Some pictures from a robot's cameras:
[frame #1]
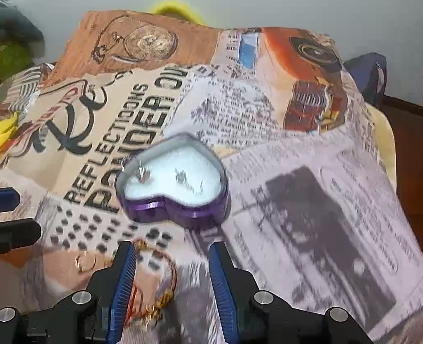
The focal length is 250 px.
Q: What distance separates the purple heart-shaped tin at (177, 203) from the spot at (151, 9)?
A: 54.1 in
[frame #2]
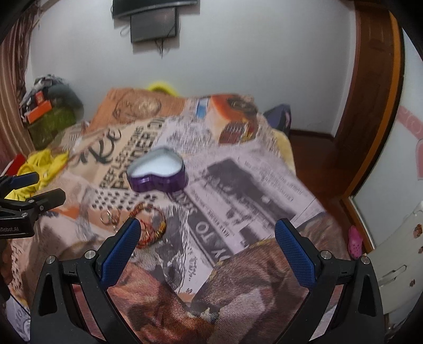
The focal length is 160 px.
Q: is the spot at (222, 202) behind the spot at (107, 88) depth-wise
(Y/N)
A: N
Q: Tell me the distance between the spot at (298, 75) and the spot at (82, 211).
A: 71.4 in
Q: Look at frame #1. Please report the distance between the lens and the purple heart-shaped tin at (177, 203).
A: 7.9 in
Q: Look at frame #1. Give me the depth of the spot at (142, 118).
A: 12.7 in
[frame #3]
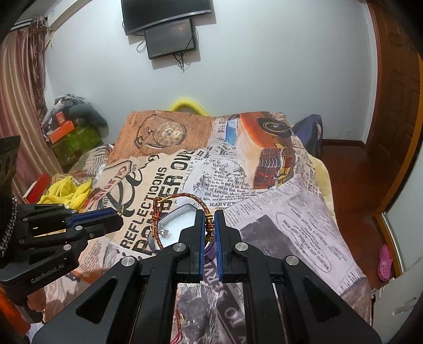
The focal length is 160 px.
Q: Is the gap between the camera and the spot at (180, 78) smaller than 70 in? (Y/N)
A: Y
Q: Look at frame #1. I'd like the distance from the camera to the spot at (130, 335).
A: 5.9 in
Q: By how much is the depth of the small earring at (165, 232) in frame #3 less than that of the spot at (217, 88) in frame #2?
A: 42.8 in
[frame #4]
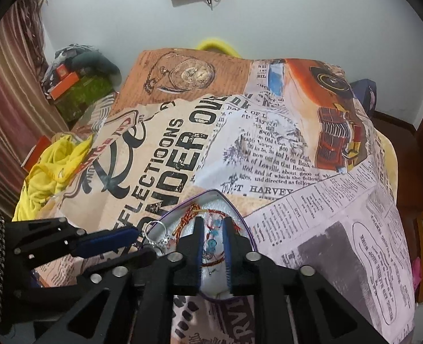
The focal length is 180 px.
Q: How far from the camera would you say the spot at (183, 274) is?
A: 2.6 in
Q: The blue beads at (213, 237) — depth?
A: 5.6 in
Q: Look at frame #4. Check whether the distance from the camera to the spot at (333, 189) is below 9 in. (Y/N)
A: Y
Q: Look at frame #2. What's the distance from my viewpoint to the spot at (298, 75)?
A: 46.9 in
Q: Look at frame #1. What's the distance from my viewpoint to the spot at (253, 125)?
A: 13.1 in
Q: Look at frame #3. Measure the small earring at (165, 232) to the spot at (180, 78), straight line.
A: 51.9 in
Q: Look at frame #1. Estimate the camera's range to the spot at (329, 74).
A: 21.0 in
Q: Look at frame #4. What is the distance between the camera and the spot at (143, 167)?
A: 9.2 in
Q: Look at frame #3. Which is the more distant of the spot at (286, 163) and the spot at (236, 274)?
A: the spot at (286, 163)
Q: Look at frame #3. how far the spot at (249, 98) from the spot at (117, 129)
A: 52.8 in
